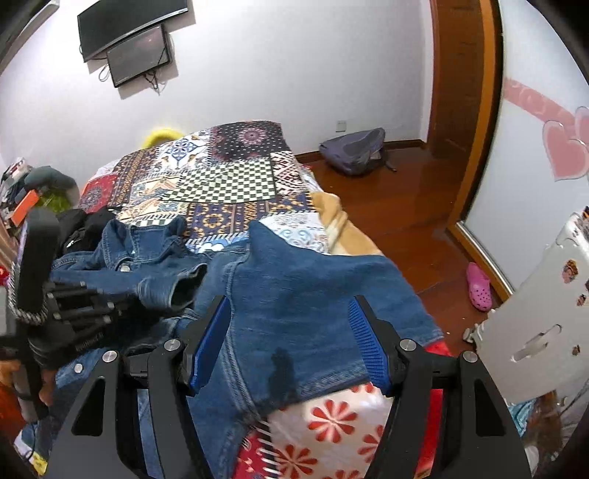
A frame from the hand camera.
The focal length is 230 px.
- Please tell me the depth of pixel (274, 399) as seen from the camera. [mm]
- 137 millimeters
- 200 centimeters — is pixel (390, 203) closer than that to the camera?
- yes
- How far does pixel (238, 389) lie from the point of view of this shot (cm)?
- 14.1 centimeters
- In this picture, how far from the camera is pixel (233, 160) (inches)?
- 24.8 inches
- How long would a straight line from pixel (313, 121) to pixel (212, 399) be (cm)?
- 165.5 centimeters
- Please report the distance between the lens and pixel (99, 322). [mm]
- 133 millimeters
